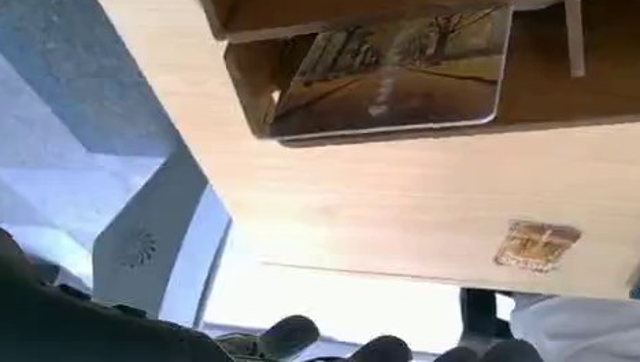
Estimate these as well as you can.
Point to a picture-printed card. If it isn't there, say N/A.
(391, 73)
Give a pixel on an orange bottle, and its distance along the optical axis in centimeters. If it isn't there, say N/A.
N/A
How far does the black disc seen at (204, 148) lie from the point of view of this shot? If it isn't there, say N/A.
N/A
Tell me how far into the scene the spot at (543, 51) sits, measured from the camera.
17.0 cm
